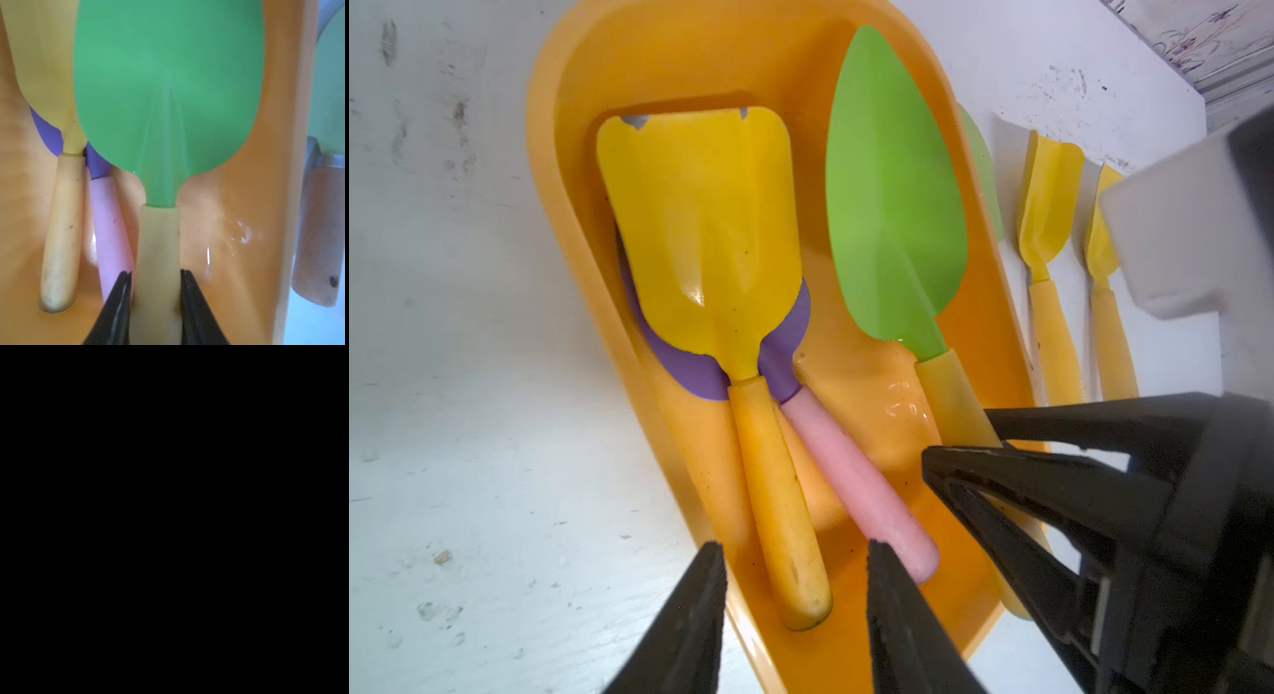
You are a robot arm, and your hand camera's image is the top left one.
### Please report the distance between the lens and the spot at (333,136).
0.143 m, roughly.

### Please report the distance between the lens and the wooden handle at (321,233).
0.131 m, roughly.

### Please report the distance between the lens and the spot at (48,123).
0.119 m, roughly.

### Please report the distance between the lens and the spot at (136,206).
0.140 m, roughly.

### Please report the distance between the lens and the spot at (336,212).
0.131 m, roughly.

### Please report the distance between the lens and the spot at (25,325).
0.108 m, roughly.

